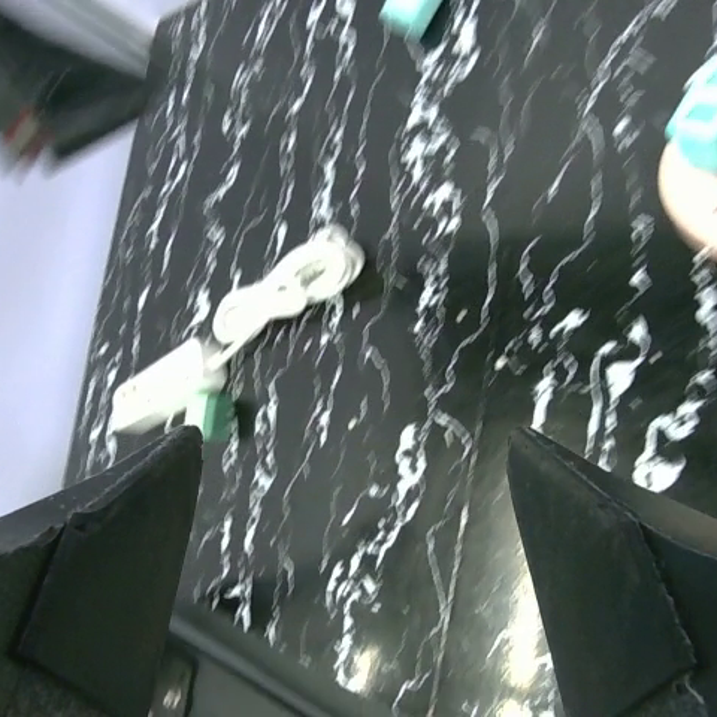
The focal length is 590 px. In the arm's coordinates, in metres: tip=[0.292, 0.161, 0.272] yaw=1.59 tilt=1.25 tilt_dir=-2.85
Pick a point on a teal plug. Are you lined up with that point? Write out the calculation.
Teal plug: at (209, 411)
Going straight down, the gripper lands at: (633, 490)
Gap right in the picture ≈ -0.362 m
Gap up in the picture ≈ 0.090 m
Picture right, in the arm's axes = (cos(yaw), sin(yaw)) = (cos(1.59), sin(1.59)) = (-0.019, 1.000)
Picture up, in the arm's axes = (-sin(yaw), cos(yaw)) = (-1.000, -0.019)
Move = gap right × picture right + gap up × picture up = -0.362 × (-0.019, 1.000) + 0.090 × (-1.000, -0.019) = (-0.083, -0.364) m
Target = tip + move = (0.292, 0.161) + (-0.083, -0.364) = (0.209, -0.203) m
Distance to move = √((-0.083)² + (-0.364)²) = 0.373 m
Lined up (within 0.02 m)? 0.373 ≥ 0.02, so no
